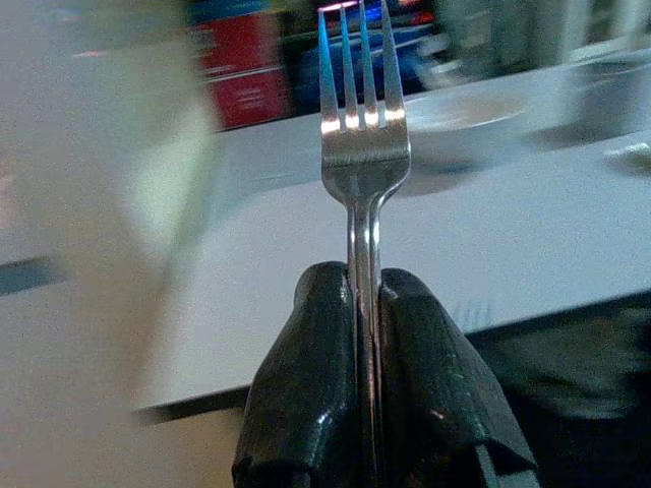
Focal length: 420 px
Where along the depth axis is point (x=23, y=191), counting from the camera?
Maybe 0.313 metres.
Say the depth of point (x=373, y=402).
The depth is 0.070 metres.
Looking at this photo, what's the depth of point (x=604, y=146)?
Looks like 0.482 metres.
Do you think point (x=177, y=260) or point (x=20, y=79) is closer to the camera?
Going with point (x=20, y=79).
Roughly how much farther back than point (x=206, y=407) is point (x=206, y=193)?
Just about 0.297 metres.
